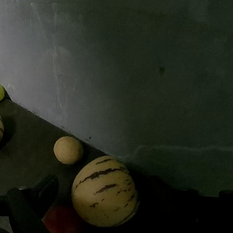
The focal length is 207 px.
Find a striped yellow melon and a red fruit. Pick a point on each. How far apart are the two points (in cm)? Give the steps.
Striped yellow melon: pixel (105, 191), depth ≈ 13.1 cm
Red fruit: pixel (62, 221), depth ≈ 14.0 cm
Gap across the image ≈ 4.2 cm
Depth gap = 14.0 − 13.1 = 0.9 cm
Distance = √(gap across the image² + depth gap²) = √(4.2² + 0.9²) = 4.3 cm
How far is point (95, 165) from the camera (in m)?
0.145
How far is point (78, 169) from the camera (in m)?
0.201
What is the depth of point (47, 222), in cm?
14.0
